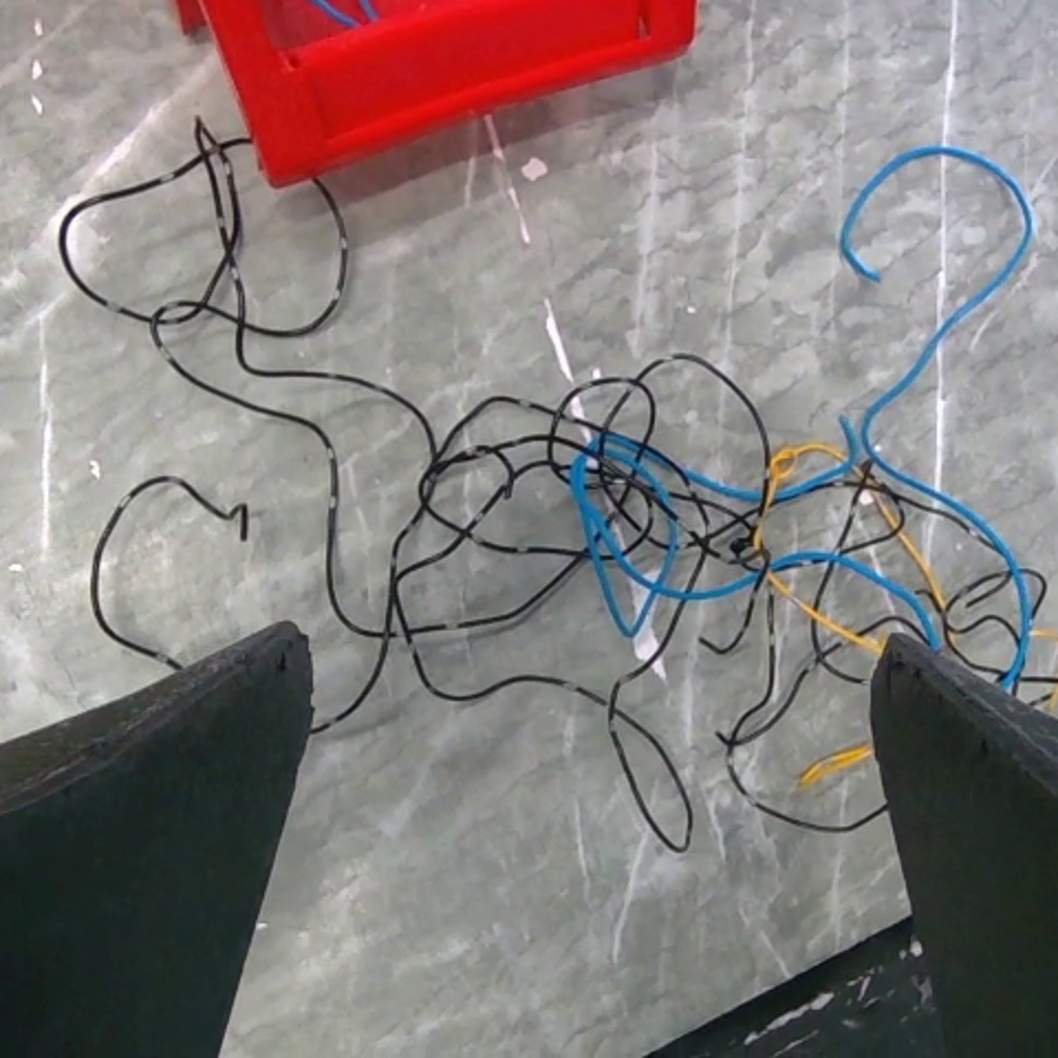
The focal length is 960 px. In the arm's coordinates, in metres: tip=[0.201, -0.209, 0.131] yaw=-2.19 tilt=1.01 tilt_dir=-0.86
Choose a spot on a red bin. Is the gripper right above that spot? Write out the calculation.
Red bin: at (349, 89)
Where the gripper would land: (454, 630)
Offset right in the image ≈ -0.036 m
Offset up in the image ≈ 0.124 m
Image right, in the arm's axes = (cos(yaw), sin(yaw)) = (cos(-2.19), sin(-2.19)) = (-0.580, -0.814)
Image up, in the arm's axes = (-sin(yaw), cos(yaw)) = (0.814, -0.580)
Move = offset right · image right + offset up · image up = -0.036 · (-0.580, -0.814) + 0.124 · (0.814, -0.580) = (0.122, -0.043) m
New position = tip + move = (0.201, -0.209) + (0.122, -0.043) = (0.323, -0.252) m
Distance to move = √(0.122² + (-0.043)²) = 0.129 m
Lined up (within 0.02 m)? 0.129 ≥ 0.02, so no
